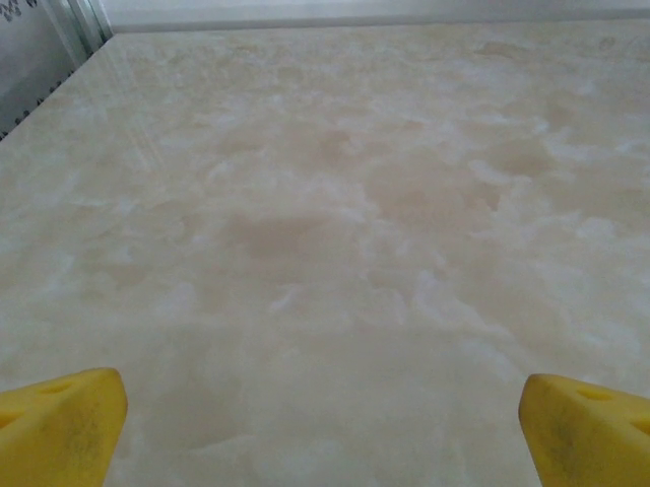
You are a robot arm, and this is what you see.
1. What's the distance from my viewpoint to pixel (x=445, y=107) (centimetres)?
27.5cm.
2. What's the distance from my viewpoint to pixel (x=451, y=377) (centimetres)?
15.1cm.
3. What's the distance from my viewpoint to pixel (x=434, y=341) (centimetres)?
16.1cm.
4. What's the distance from my viewpoint to pixel (x=184, y=456) (centimetres)?
13.9cm.
5. What's the distance from my viewpoint to pixel (x=67, y=367) (centimetres)?
16.5cm.
6. What's the distance from my viewpoint to pixel (x=535, y=205) (centimetres)?
20.7cm.
